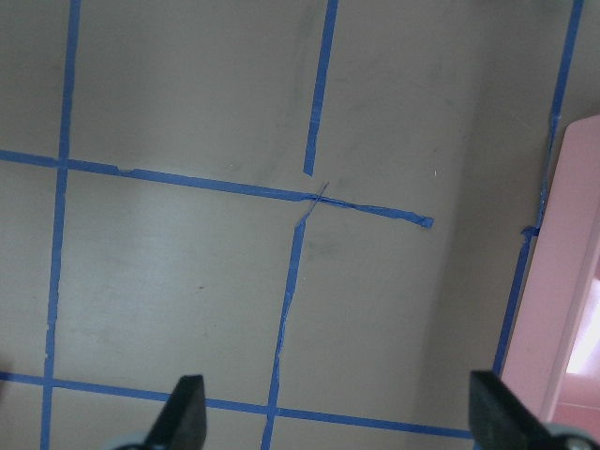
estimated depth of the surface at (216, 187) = 43.9cm
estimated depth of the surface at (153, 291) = 45.5cm
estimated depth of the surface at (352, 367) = 47.1cm
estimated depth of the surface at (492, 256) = 45.5cm
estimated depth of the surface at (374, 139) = 43.4cm
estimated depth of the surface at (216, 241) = 44.8cm
